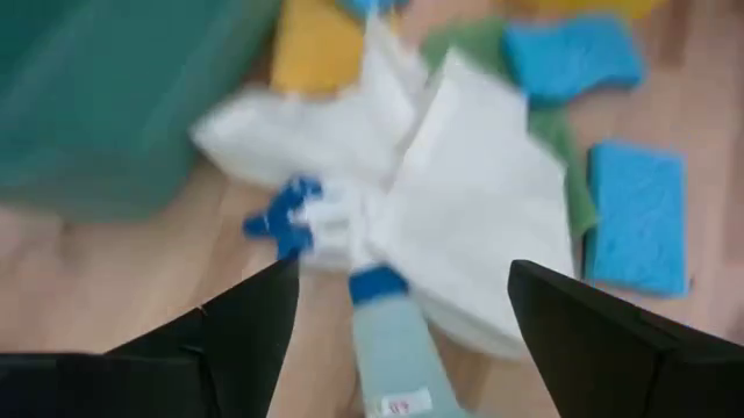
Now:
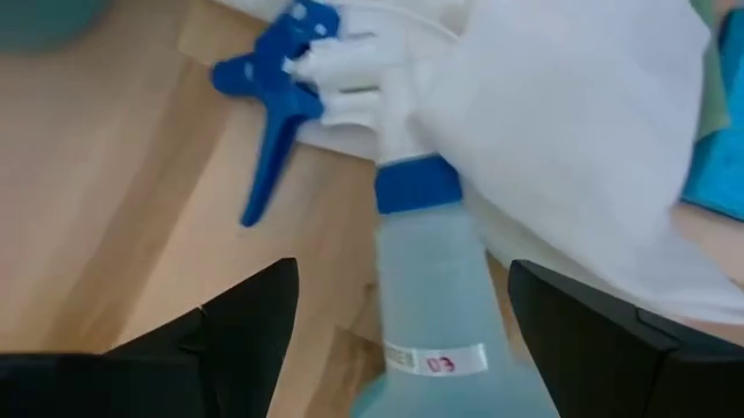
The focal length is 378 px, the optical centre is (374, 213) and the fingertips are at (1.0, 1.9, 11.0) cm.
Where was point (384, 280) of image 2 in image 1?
[360, 353]
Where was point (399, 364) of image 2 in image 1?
[373, 413]
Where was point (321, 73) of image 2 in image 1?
[311, 219]
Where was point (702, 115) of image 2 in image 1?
[571, 220]
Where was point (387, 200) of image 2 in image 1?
[356, 294]
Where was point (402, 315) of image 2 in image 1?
[372, 372]
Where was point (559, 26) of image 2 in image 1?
[458, 176]
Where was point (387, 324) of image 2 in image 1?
[364, 385]
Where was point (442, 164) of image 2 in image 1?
[388, 272]
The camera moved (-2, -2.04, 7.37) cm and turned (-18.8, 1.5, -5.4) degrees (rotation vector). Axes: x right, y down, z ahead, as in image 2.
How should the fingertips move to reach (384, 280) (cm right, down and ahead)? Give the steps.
Match in image 1: (360, 353)
Lens distortion: small
Corrected for the turn = (360, 353) rotated by (18.8, -1.5, 5.4) degrees = (344, 221)
Parallax in y = 221 - 280 = -59 px
Pixels from centre = 221 - 213 = 8 px
Depth = (focal length * move down - pixels from centre * move ahead) / parallax = (378 * (-2.04) - 8 * 7.37) / (-59) = (-771.12 - 58.96) / (-59) = -830.08 / (-59) = 14.1 cm
Right of the camera = (x - centre x) * depth / focal length = (384 - 374) * 14.1 / 378 = 0.4 cm
Down from the camera = (y - centre y) * depth / focal length = (280 - 213) * 14.1 / 378 = 2.5 cm
Offset = (right, down, depth) - fingertips = (0.4, 2.5, 14.1) - (1.0, 1.9, 11.0) = (-0.6, 0.6, 3.1) cm
Is that point where the fingertips would close? no
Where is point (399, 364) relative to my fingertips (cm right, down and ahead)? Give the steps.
Match in image 1: (373, 413)
Lens distortion: small
Corrected for the turn = (373, 413) rotated by (18.8, -1.5, 5.4) degrees = (352, 272)
Parallax in y = 272 - 364 = -92 px
Pixels from centre = 272 - 213 = 59 px
Depth = (focal length * move down - pixels from centre * move ahead) / parallax = (378 * (-2.04) - 59 * 7.37) / (-92) = (-771.12 - 434.83) / (-92) = -1205.95 / (-92) = 13.1 cm
Right of the camera = (x - centre x) * depth / focal length = (399 - 374) * 13.1 / 378 = 0.9 cm
Down from the camera = (y - centre y) * depth / focal length = (364 - 213) * 13.1 / 378 = 5.2 cm
Offset = (right, down, depth) - fingertips = (0.9, 5.2, 13.1) - (1.0, 1.9, 11.0) = (-0.1, 3.3, 2.1) cm
Is that point where the fingertips would close? no
